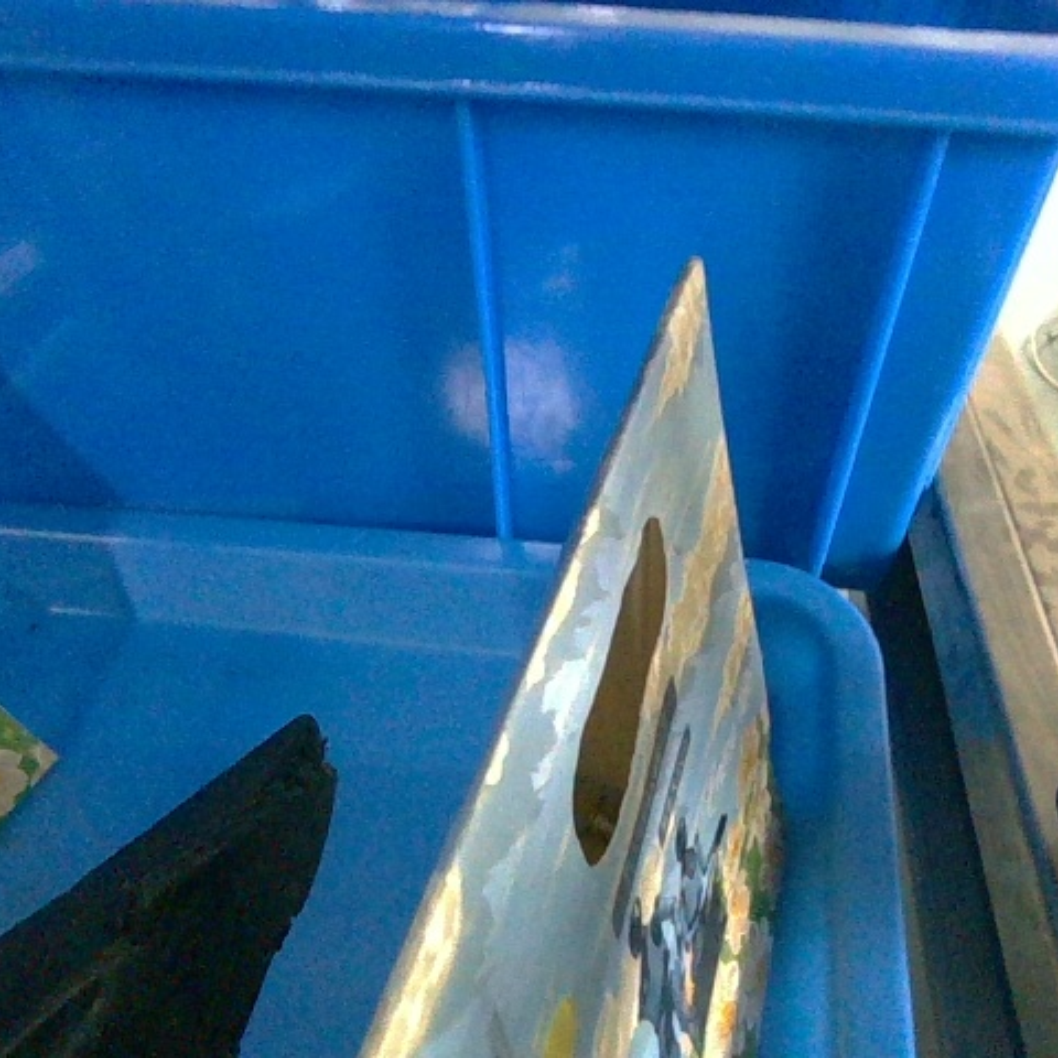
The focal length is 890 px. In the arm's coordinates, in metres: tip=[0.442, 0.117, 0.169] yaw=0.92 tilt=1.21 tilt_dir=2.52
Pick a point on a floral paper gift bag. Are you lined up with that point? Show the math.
Floral paper gift bag: at (600, 904)
Spot straight below the gripper: (698, 890)
Offset right in the picture ≈ -0.011 m
Offset up in the picture ≈ -0.016 m
Picture right, in the arm's axes = (cos(yaw), sin(yaw)) = (cos(0.92), sin(0.92)) = (0.606, 0.796)
Picture up, in the arm's axes = (-sin(yaw), cos(yaw)) = (-0.796, 0.606)
Move = offset right · picture right + offset up · picture up = -0.011 · (0.606, 0.796) + (-0.016) · (-0.796, 0.606) = (0.006, -0.018) m
Target = tip + move = (0.442, 0.117) + (0.006, -0.018) = (0.448, 0.099) m
Length of the move = √(0.006² + (-0.018)²) = 0.019 m
Lined up (within 0.02 m)? 0.019 < 0.02, so yes
